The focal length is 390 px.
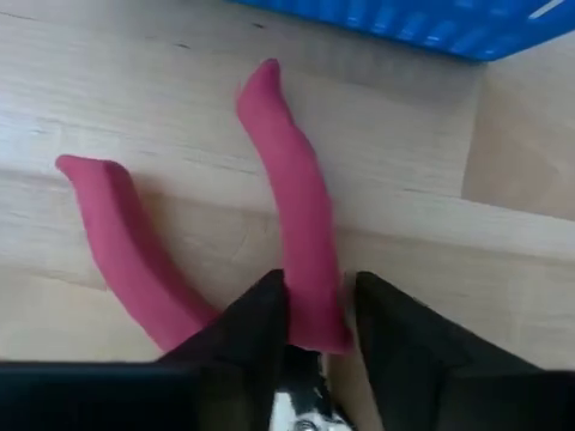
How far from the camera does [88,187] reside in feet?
0.315

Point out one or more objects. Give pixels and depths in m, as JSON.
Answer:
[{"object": "blue tray", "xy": [470, 24], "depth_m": 0.084}]

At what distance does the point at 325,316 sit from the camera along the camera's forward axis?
93mm

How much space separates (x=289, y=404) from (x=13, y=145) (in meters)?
0.107

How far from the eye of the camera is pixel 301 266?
9.3 cm

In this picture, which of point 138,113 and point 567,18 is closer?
point 567,18

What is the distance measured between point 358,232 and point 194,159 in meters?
0.050

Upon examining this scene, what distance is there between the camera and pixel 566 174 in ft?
0.335

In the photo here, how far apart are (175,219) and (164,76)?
0.041m

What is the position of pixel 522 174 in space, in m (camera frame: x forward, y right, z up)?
(0.103, 0.062, 0.011)

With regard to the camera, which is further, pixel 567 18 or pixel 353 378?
pixel 353 378

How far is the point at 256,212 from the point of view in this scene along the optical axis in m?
0.107

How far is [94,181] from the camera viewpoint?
96 mm

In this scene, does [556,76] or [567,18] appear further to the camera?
[556,76]

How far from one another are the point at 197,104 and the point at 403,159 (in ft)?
0.193

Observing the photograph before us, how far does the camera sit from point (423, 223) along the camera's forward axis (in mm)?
104

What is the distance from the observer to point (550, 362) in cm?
10.2

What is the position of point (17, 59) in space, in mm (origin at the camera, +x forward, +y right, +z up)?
(112, -79, 46)
